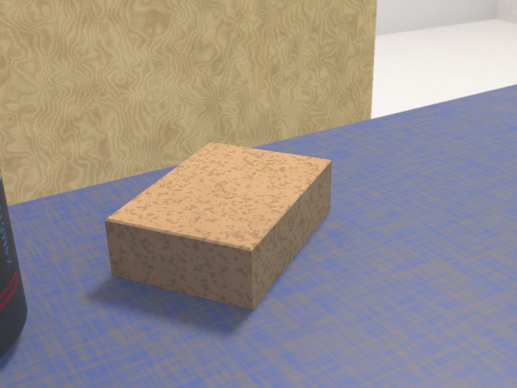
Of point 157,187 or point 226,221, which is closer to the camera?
point 226,221

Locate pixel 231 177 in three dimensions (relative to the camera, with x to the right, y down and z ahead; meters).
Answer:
(-0.013, -0.008, 0.326)

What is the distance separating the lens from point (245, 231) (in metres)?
0.279

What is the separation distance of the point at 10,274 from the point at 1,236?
0.016 m

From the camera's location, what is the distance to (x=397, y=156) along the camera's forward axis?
16.45 inches

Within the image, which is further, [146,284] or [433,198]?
[433,198]

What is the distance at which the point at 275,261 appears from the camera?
0.961ft

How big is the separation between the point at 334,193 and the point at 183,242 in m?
0.120

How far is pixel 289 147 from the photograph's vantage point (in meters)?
0.434

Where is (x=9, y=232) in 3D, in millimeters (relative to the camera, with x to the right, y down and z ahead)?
(-89, 14, 251)

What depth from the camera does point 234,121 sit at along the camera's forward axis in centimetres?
72.5

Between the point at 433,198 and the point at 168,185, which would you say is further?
the point at 433,198

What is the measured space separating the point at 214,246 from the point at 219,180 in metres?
0.057

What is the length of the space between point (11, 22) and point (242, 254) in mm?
401

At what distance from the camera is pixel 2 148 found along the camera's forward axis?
61.2cm

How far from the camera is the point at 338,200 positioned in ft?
1.204

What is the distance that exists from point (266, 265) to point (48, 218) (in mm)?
131

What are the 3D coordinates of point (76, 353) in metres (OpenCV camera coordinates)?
(-0.066, 0.058, 0.257)

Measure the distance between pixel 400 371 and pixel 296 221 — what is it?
8.8cm

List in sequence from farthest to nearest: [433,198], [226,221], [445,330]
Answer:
[433,198] > [226,221] > [445,330]

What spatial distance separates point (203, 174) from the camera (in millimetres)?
330

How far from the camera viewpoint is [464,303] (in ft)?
0.920

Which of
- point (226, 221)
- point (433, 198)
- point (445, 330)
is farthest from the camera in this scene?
point (433, 198)
